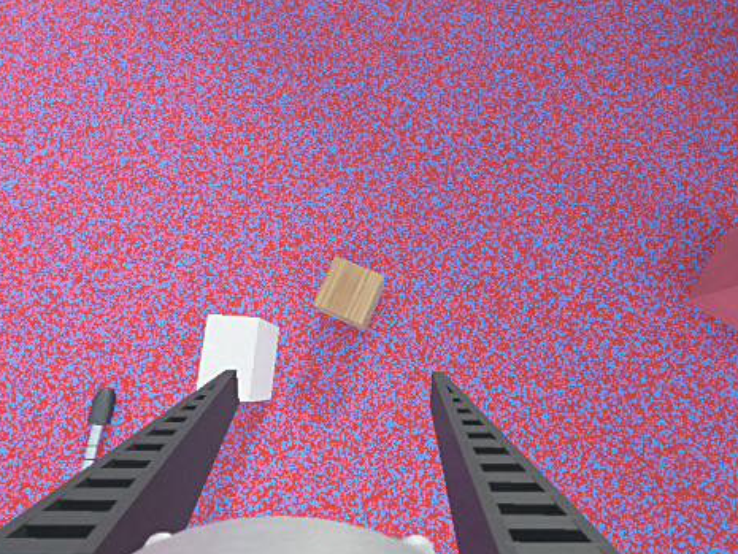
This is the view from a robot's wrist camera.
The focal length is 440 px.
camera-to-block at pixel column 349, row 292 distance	25.1 cm
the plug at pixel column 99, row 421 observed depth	26.1 cm
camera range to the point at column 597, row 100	30.6 cm
